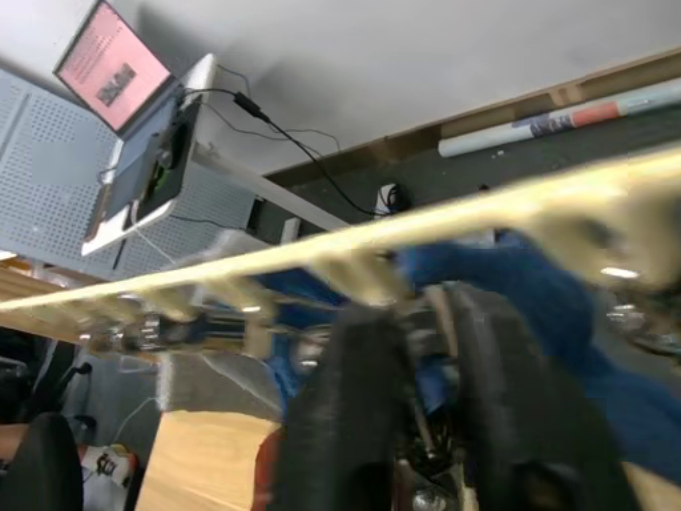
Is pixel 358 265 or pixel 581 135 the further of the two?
pixel 581 135

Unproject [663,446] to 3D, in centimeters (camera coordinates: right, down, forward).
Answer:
(10.7, 6.3, 16.4)

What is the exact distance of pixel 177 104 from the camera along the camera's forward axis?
1.172 metres

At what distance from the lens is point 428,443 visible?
0.270 feet

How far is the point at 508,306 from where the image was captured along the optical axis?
8.2 centimetres

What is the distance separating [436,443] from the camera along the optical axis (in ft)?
0.271

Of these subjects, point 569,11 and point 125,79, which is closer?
point 569,11

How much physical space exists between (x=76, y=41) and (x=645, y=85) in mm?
1261

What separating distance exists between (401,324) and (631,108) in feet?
3.789

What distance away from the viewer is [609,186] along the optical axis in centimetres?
6.7

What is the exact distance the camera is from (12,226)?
147.3cm

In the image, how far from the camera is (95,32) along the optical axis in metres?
1.176

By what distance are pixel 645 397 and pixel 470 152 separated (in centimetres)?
122.1

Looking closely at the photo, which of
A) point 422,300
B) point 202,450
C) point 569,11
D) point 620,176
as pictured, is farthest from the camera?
point 569,11

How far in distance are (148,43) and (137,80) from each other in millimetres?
104

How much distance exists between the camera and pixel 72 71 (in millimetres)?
1287

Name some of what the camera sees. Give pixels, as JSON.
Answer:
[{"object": "grey clip", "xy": [415, 503]}]

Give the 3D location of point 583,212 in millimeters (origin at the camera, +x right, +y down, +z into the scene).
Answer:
(35, -6, 72)
